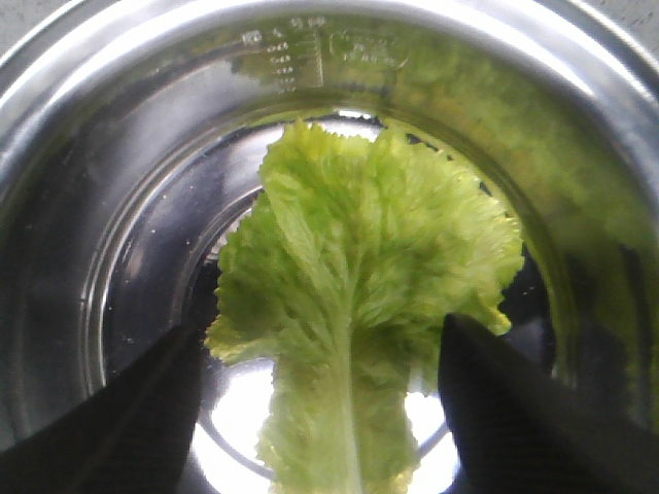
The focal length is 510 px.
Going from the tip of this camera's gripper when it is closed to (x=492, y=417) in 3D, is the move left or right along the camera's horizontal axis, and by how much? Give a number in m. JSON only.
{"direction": "right", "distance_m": 0.031}

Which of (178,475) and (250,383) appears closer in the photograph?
(178,475)

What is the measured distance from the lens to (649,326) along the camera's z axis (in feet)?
0.46

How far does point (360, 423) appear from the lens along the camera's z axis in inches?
7.59

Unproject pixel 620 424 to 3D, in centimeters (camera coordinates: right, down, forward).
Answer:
(4.4, 2.9, 7.4)

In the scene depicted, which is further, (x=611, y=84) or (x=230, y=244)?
(x=230, y=244)

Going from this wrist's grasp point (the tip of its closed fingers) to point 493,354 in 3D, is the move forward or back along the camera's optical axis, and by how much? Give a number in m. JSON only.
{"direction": "back", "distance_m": 0.024}

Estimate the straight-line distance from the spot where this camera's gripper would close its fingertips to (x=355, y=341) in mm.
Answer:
87

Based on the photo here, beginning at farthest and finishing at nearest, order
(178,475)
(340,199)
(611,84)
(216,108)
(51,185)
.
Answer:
(340,199), (216,108), (51,185), (611,84), (178,475)

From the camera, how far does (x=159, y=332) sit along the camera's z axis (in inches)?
8.87

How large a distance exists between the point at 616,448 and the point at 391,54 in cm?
14.1

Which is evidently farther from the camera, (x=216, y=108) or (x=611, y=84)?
(x=216, y=108)

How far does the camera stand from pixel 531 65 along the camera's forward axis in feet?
0.52

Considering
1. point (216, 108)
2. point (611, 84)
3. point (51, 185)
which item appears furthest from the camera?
point (216, 108)

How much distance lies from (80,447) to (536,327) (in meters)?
0.15

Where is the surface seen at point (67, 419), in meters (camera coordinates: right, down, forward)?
(-0.038, 0.030, 0.078)

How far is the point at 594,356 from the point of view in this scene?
0.525 feet

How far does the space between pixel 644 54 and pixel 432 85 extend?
0.07 m

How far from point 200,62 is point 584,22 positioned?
121mm

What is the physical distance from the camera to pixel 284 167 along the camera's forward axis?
21.7 centimetres

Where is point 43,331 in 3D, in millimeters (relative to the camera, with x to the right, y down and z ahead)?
(-97, 38, 182)

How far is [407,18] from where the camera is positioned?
164 millimetres

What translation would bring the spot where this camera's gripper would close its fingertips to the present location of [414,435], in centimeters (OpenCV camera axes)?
(3.5, 4.6, 6.3)

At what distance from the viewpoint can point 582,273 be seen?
0.554 ft

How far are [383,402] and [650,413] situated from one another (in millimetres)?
88

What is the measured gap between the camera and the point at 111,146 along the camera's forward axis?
6.86 inches

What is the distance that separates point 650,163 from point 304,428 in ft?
0.47
